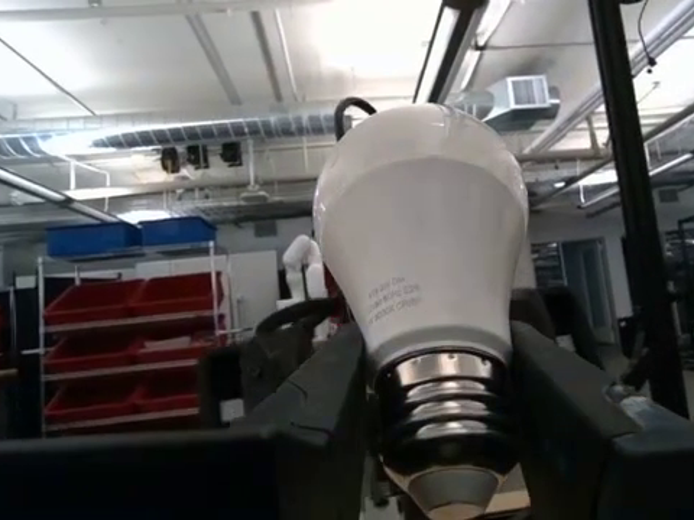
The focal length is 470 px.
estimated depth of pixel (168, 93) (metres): 4.106
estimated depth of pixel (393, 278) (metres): 0.093
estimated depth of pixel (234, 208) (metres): 5.417
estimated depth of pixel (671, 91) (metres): 4.015
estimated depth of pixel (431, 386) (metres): 0.082
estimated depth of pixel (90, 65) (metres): 3.771
